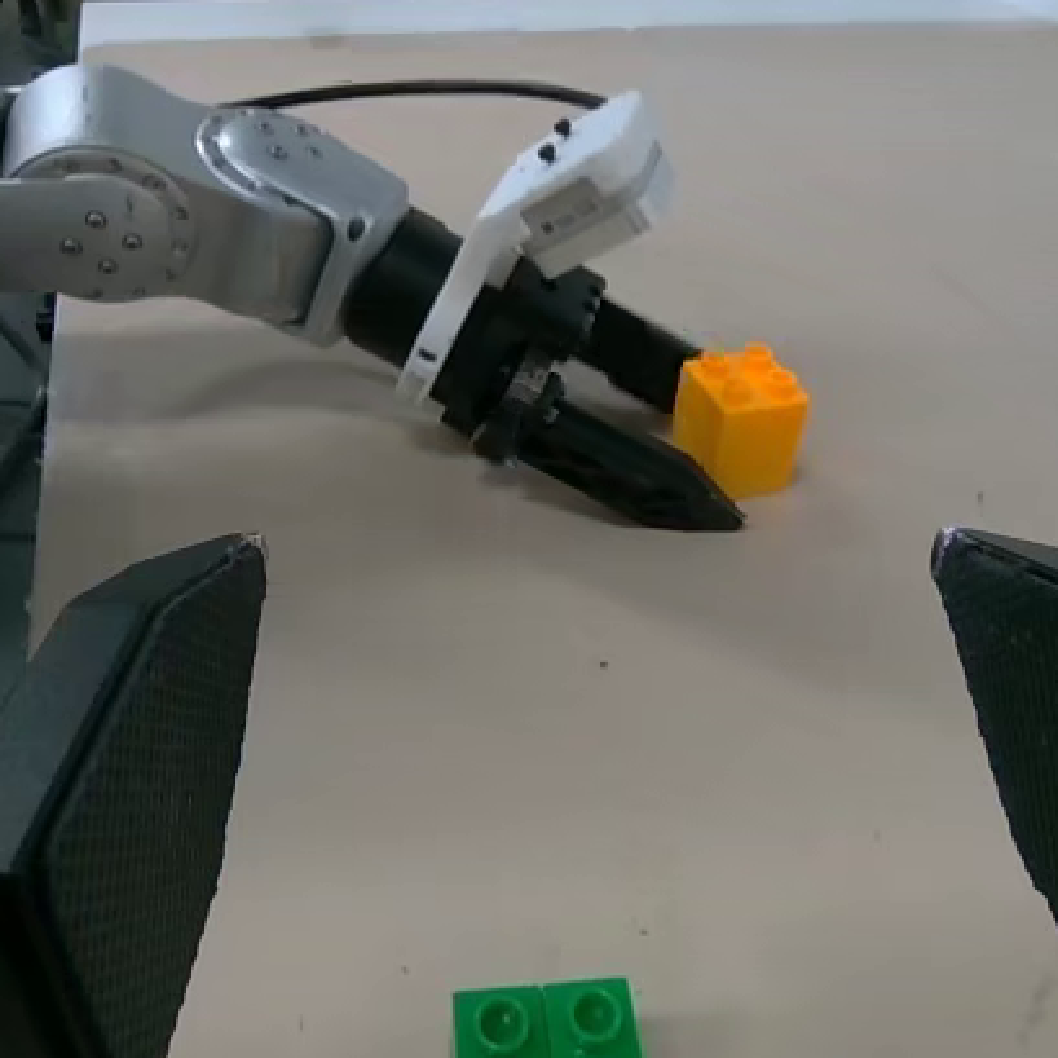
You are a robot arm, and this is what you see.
(1) If this photo were cut into a left photo and a right photo, which one, left or right, would the yellow-orange cube near (741, 415) mostly fit into?
Solution: Right.
(2) If this photo were flipped upside down, would the green cube near (560, 1030) appear below the yellow-orange cube near (741, 415)?
Solution: No.
(3) From the camera's perspective, is 'to the left of the yellow-orange cube near (741, 415)' a wrong description of where the green cube near (560, 1030) is?
Solution: No.
(4) Sorting objects by depth in ascending order, with depth measured from the camera, which comes last, the yellow-orange cube near (741, 415) or the green cube near (560, 1030)?
Solution: The yellow-orange cube.
